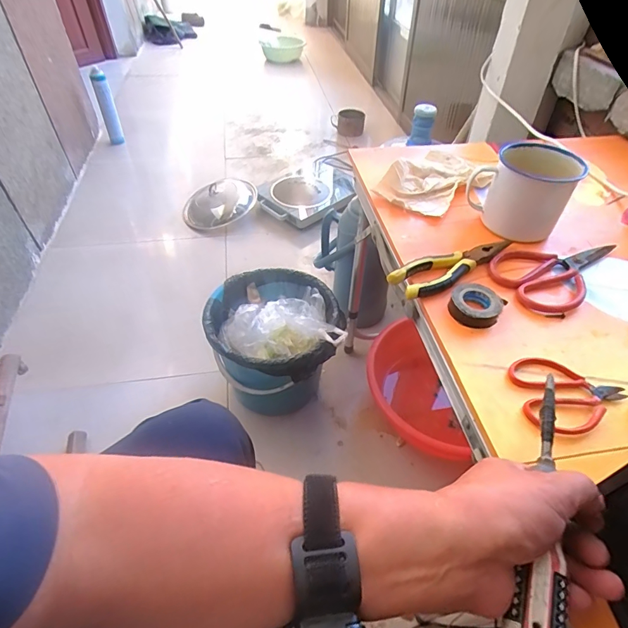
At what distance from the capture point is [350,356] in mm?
1088

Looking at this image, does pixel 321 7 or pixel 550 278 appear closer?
pixel 550 278

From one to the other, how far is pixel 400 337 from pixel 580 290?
21.98 inches

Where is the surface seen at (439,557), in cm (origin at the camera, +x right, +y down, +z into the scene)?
(7.1, 13.8, 23.3)

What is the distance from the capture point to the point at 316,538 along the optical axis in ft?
0.74

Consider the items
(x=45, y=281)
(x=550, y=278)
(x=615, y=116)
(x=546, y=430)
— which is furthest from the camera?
(x=45, y=281)

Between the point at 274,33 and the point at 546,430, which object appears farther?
the point at 274,33

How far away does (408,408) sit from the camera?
105.9 cm

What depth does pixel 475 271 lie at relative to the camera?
50.4cm

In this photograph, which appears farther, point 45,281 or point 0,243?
point 45,281

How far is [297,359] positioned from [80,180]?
5.001 ft

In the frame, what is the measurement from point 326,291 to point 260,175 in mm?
953

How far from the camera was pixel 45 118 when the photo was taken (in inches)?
69.98

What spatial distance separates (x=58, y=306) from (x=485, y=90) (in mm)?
1376

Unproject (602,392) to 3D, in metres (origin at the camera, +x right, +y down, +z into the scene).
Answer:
(0.273, 0.074, 0.388)

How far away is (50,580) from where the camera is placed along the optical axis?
0.628ft

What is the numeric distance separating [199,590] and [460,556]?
0.471 ft

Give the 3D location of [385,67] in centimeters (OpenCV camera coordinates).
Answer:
(33.7, -115.5, 192.7)

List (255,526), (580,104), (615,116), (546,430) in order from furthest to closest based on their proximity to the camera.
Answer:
(580,104), (615,116), (546,430), (255,526)

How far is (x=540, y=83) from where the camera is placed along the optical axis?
0.89 metres

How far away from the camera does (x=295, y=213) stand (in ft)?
4.74

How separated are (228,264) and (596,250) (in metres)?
1.10

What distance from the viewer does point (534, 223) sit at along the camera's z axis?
0.54 metres
